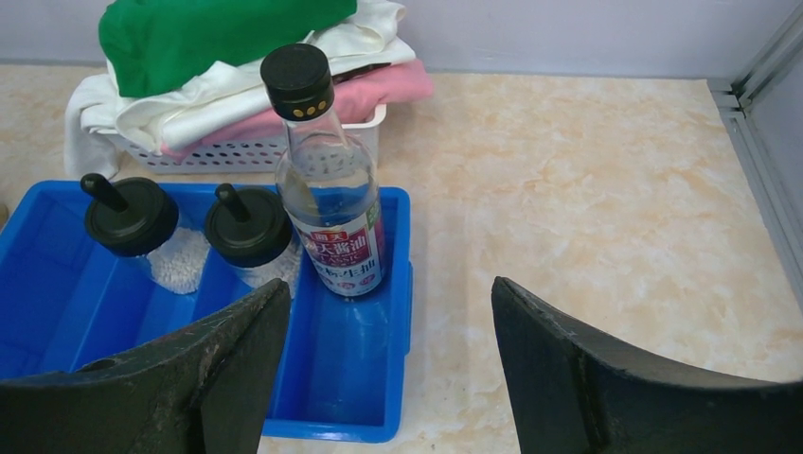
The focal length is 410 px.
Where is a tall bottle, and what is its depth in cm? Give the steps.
Position in the image: (327, 184)
Edge pixels: (276, 177), (374, 162)
Size in the image = √((374 − 276)² + (177 − 162)²) = 99 px
Physical size ≈ 6.0 cm
Depth = focal length × physical size / size in the image = 410 × 6.0 / 99 = 24.8 cm
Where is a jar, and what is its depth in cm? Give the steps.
Position in the image: (137, 224)
Edge pixels: (122, 259), (166, 194)
Size in the image = √((166 − 122)² + (259 − 194)²) = 78 px
Physical size ≈ 6.1 cm
Depth = focal length × physical size / size in the image = 410 × 6.1 / 78 = 32.1 cm
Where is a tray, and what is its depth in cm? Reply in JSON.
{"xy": [65, 323], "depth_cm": 39.0}
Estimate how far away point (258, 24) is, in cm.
36.1
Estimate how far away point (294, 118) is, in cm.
19.8
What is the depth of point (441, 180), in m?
0.46
